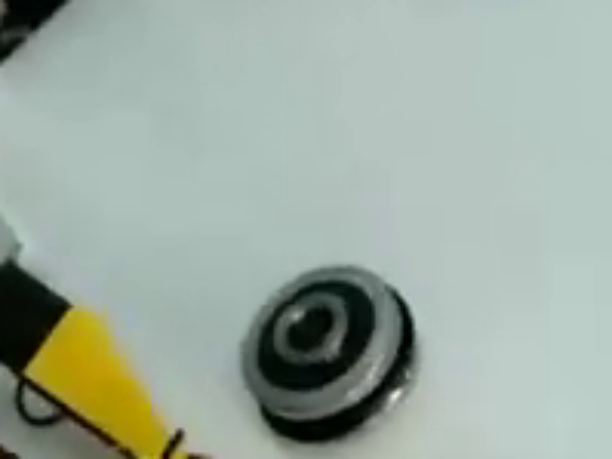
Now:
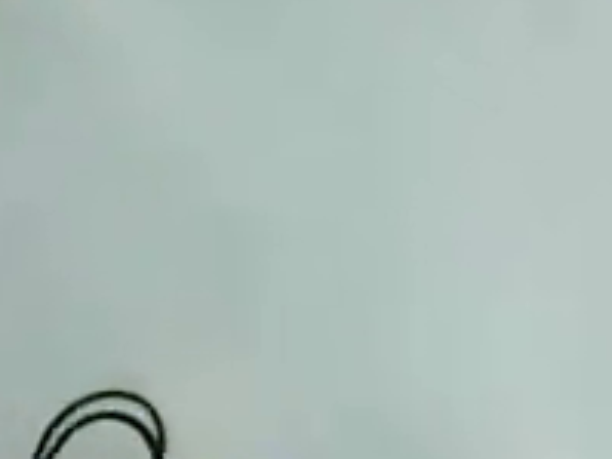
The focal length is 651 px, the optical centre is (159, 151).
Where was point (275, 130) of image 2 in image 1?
[162, 125]
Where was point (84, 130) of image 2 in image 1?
[28, 179]
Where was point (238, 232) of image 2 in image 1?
[142, 196]
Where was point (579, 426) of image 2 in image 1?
[404, 215]
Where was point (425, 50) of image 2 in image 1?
[265, 32]
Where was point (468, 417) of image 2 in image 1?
[317, 240]
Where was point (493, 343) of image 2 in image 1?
[329, 189]
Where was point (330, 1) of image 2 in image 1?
[196, 27]
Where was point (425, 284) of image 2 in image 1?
[275, 174]
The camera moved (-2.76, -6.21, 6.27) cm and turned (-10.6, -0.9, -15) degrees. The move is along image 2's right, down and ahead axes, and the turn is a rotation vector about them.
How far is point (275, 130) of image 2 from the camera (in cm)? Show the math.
In image 1: (162, 125)
Lens distortion: small
With the camera's turn undone = (162, 125) rotated by (10.6, 0.9, 15) degrees = (195, 7)
Disparity in y = 7 - 130 = -123 px
Pixels from centre = 7 - 151 = -144 px
Depth = (focal length · move down - pixels from centre · move ahead) / disparity = (651 · (-6.21) - (-144) · 6.27) / (-123) = (-4042.71 - (-902.88)) / (-123) = -3139.83 / (-123) = 25.5 cm
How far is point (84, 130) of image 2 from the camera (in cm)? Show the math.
In image 1: (28, 179)
Lens distortion: small
With the camera's turn undone = (28, 179) rotated by (10.6, 0.9, 15) degrees = (50, 25)
Disparity in y = 25 - 130 = -105 px
Pixels from centre = 25 - 151 = -126 px
Depth = (focal length · move down - pixels from centre · move ahead) / disparity = (651 · (-6.21) - (-126) · 6.27) / (-105) = (-4042.71 - (-790.02)) / (-105) = -3252.69 / (-105) = 31.0 cm
